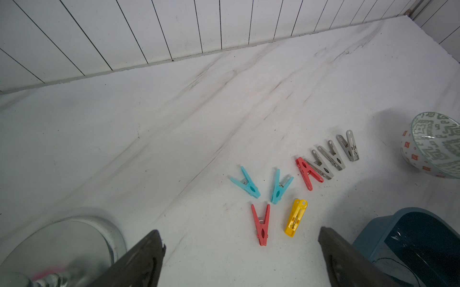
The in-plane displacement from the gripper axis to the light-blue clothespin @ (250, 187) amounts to 2.1 centimeters right and 9.2 centimeters down.
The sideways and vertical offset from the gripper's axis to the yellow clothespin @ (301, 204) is 9.7 centimeters right and 10.1 centimeters down.
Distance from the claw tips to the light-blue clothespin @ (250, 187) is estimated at 17.2 centimeters.
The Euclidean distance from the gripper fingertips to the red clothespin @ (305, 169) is 22.2 centimeters.
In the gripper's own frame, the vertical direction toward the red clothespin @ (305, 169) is down.
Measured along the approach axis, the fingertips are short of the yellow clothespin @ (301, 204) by 11.8 centimeters.
